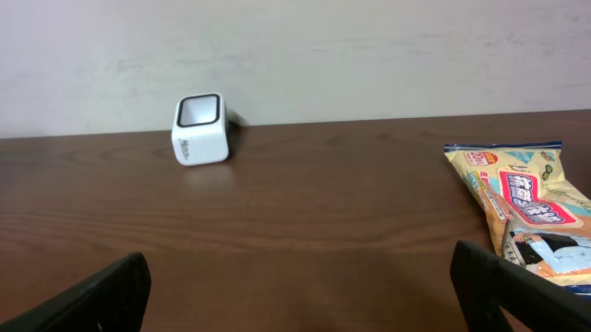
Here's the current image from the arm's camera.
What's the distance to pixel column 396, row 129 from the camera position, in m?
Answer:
0.550
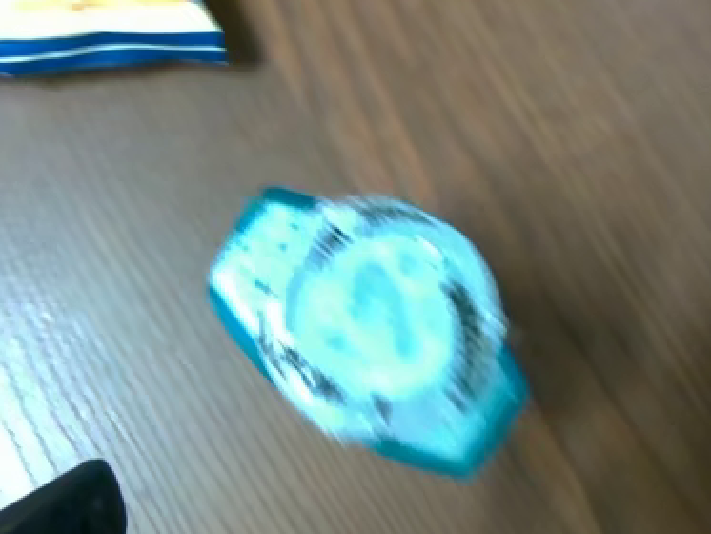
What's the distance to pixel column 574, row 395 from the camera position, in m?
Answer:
0.250
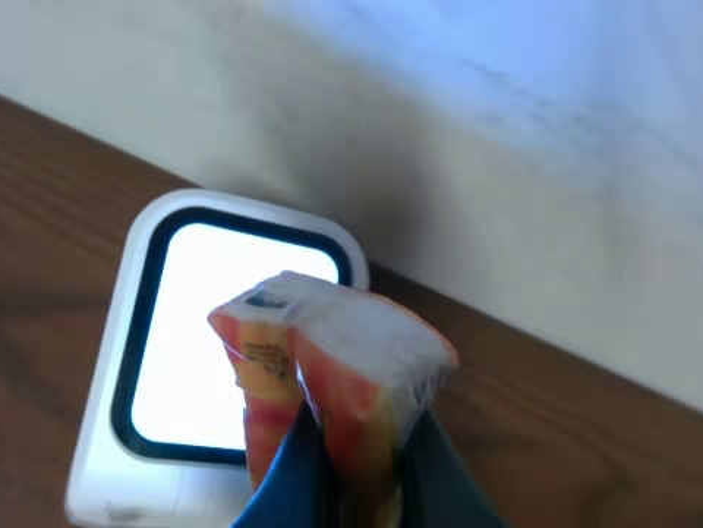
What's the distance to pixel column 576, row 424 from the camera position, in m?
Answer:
0.295
